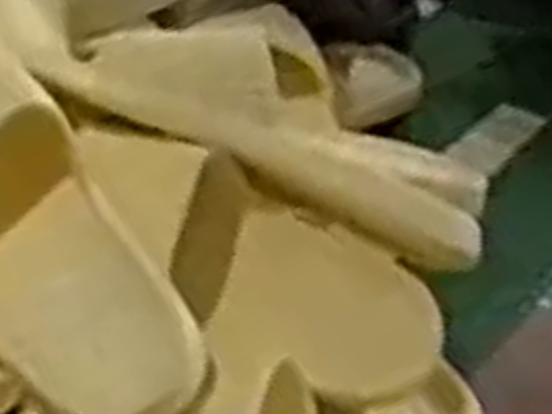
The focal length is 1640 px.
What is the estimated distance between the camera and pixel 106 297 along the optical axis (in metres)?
0.840

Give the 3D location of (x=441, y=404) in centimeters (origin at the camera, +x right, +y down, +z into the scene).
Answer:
(9.0, 10.8, 91.9)

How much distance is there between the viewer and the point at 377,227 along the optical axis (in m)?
0.897

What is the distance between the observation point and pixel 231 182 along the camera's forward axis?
861 mm

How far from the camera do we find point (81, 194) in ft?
2.765

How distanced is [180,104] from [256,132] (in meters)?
0.045

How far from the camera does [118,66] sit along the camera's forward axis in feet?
2.883

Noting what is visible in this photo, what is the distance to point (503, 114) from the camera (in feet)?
4.904

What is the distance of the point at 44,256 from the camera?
84.7cm

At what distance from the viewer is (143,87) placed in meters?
0.879

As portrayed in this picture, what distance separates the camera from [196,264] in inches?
35.80

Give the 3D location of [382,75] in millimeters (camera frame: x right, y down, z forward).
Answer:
(89, -112, 1410)

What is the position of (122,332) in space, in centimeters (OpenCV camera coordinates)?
(-7.8, 6.4, 83.8)
